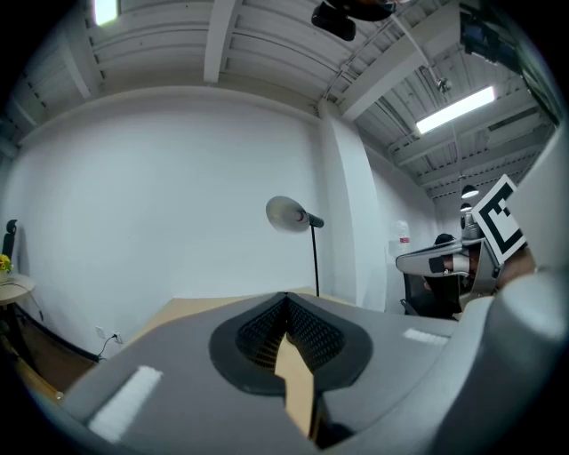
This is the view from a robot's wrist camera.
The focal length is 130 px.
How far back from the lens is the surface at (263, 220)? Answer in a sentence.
The depth is 101.5cm.
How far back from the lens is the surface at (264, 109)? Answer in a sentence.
The depth is 117.0cm.
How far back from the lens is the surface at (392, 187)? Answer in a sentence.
The depth is 206.0cm.
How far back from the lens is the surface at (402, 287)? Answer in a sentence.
The depth is 147.8cm.
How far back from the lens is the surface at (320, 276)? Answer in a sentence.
The depth is 115.4cm.
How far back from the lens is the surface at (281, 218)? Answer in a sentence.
The depth is 40.9cm.
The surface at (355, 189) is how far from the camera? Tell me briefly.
Roughly 115.1cm.
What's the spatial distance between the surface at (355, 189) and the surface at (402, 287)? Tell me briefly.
Somewhere around 165.4cm.
